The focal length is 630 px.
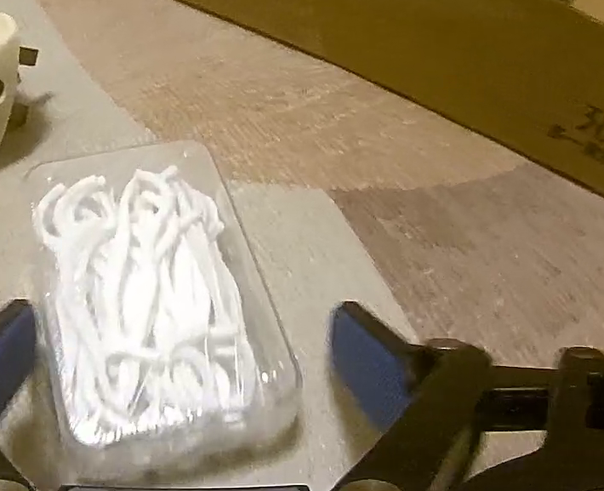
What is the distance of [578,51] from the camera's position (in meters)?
0.191

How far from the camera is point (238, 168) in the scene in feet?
0.696

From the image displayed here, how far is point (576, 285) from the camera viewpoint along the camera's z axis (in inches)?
8.08

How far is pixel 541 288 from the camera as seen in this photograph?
0.203 metres

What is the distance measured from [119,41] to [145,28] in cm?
1.4

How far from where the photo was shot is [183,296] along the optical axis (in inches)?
6.09

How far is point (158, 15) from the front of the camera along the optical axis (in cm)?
25.3

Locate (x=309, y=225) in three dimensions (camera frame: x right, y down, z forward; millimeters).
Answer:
(2, -6, 204)

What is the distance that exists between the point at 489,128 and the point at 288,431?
0.447 ft

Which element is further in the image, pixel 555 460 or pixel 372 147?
pixel 372 147

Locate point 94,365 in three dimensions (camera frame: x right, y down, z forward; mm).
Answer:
(-47, 29, 140)

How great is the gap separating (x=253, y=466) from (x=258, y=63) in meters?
0.154

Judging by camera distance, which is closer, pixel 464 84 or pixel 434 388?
pixel 434 388

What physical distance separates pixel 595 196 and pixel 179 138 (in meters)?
0.160

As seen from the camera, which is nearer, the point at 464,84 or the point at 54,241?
the point at 54,241

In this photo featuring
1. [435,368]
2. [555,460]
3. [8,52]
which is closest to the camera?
[555,460]

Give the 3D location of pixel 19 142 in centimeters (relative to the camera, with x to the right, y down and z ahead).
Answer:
(-9.8, -3.5, 20.4)

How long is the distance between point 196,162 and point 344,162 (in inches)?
2.41

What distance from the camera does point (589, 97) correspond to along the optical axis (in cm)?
20.2

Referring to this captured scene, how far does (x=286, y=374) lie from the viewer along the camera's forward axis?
0.149 m

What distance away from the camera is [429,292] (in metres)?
0.196

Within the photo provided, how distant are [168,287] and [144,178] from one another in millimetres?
36

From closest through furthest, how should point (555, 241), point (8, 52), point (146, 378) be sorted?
point (146, 378) < point (8, 52) < point (555, 241)
